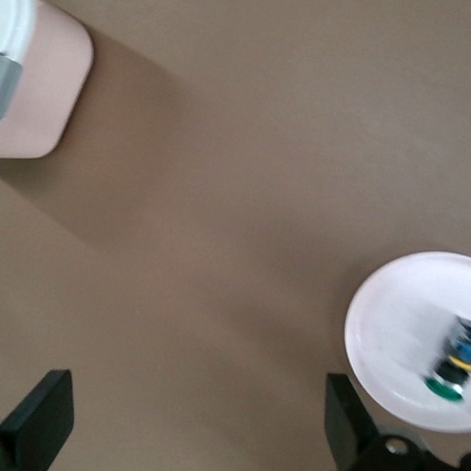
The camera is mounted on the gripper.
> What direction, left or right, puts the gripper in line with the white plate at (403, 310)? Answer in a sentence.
To bring the tool in line with the white plate at (403, 310), nudge it right.
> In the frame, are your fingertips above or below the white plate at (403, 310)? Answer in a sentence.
The fingertips appear below the white plate at (403, 310) in the frame.
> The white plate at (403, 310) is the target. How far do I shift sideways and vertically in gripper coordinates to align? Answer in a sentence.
The in-plane displacement from the gripper axis to the white plate at (403, 310) amounts to 19.8 cm to the right and 6.5 cm down.
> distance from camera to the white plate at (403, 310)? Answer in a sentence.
The camera's distance to the white plate at (403, 310) comes out to 46.1 cm.
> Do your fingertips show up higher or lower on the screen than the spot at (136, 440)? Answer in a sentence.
The fingertips are higher in the picture.
